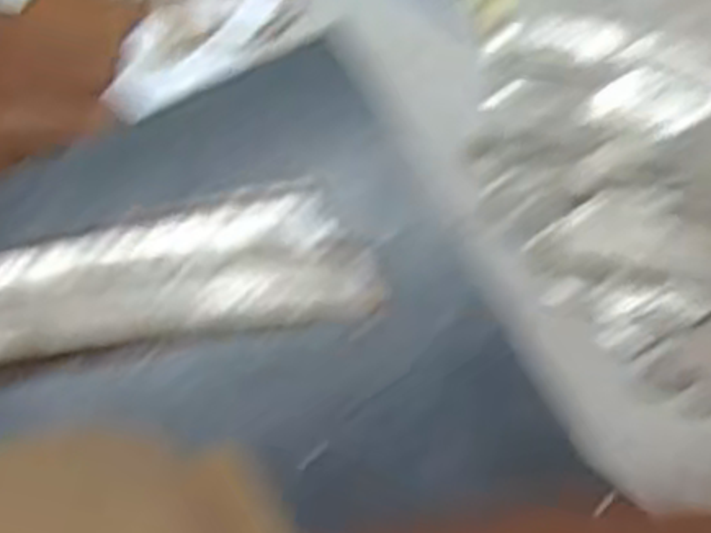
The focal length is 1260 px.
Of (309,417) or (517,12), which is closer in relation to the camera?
(309,417)

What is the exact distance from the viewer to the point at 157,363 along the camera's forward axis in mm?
441

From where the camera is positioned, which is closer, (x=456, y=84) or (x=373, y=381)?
(x=373, y=381)

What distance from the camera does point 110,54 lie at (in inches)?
19.38

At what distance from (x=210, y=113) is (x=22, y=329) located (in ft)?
0.348

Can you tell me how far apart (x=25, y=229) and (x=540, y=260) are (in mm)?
187

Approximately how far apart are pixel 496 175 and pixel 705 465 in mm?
127

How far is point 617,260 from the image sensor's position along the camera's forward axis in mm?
455

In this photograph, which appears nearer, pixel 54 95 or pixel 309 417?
pixel 309 417

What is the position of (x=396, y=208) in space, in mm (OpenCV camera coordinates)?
(15, -21, 454)

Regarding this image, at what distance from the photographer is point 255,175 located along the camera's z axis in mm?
455

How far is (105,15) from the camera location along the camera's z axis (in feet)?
1.631

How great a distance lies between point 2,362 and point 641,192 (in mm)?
232

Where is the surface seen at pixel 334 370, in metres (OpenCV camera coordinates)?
(-0.007, 0.036, 0.442)

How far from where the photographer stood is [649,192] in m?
0.454

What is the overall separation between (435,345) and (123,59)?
167 mm

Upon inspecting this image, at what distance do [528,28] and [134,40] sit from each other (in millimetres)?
155

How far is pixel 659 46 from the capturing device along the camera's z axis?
1.547 feet

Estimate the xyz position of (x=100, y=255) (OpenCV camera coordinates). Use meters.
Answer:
(-0.089, -0.004, 0.440)

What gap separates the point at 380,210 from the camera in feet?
1.485

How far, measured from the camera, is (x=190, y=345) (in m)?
0.443
